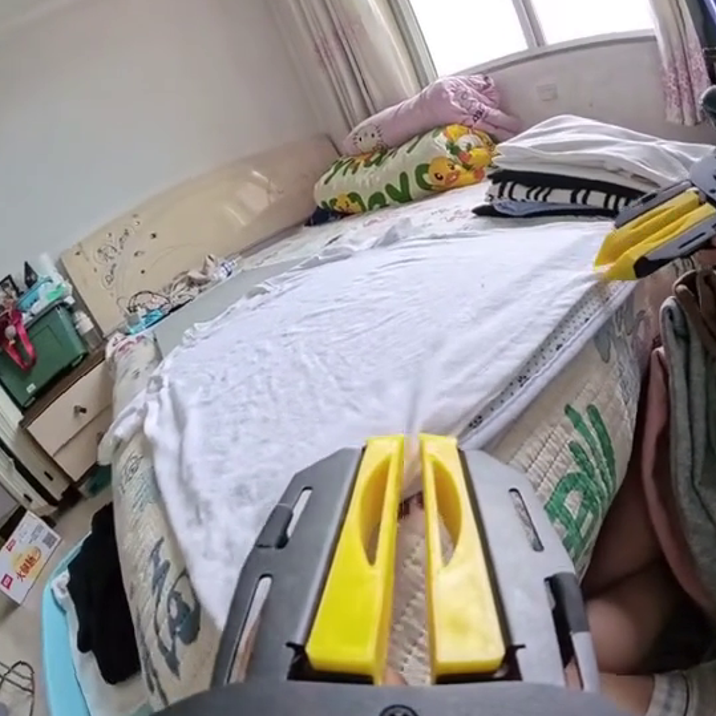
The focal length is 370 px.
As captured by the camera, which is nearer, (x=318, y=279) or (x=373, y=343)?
(x=373, y=343)

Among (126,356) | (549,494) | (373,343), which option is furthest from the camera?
(126,356)

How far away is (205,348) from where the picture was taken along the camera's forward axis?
0.71m

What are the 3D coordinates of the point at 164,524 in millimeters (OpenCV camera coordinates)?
(-177, 138, 287)

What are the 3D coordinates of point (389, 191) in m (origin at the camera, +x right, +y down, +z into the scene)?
(0.150, -0.893, 1.924)

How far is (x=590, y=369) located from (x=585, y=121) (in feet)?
2.66

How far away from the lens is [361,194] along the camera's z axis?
2077mm

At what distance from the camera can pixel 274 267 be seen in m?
1.36

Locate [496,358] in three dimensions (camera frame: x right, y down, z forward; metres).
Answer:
(0.112, -0.002, 0.293)

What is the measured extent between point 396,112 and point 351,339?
203.9 cm

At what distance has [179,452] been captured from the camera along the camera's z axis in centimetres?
36.7

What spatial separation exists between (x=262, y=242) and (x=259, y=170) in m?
0.58

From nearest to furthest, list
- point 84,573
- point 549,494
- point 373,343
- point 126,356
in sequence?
1. point 549,494
2. point 373,343
3. point 84,573
4. point 126,356

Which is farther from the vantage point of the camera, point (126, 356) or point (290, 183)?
point (290, 183)

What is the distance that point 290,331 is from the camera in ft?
1.81

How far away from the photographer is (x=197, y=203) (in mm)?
2491

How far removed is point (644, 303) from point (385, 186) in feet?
5.67

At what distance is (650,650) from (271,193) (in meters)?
3.17

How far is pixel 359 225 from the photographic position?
156.3 cm

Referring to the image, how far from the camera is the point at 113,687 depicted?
0.42 m

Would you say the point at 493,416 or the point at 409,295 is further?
the point at 409,295

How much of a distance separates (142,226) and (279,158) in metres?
1.15

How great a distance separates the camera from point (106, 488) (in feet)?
5.74
